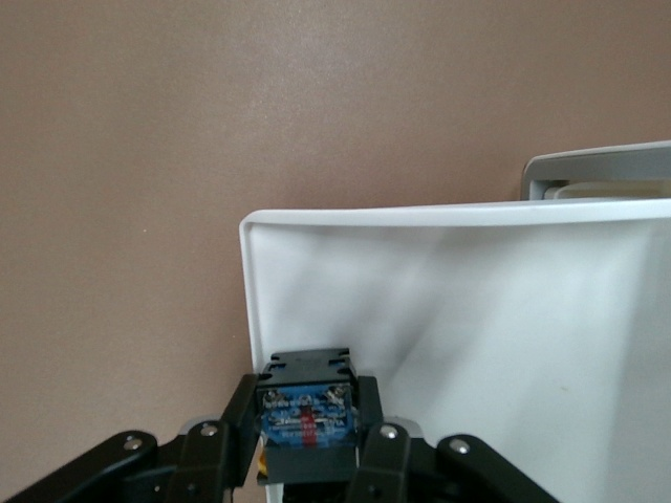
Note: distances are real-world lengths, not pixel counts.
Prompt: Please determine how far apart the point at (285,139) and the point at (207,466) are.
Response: ~17.6 cm

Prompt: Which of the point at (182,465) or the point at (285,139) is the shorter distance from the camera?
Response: the point at (182,465)

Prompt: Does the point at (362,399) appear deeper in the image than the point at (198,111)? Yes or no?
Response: no

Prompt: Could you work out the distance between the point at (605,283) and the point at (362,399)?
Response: ~10.3 cm

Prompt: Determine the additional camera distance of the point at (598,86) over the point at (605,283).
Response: ~7.4 cm

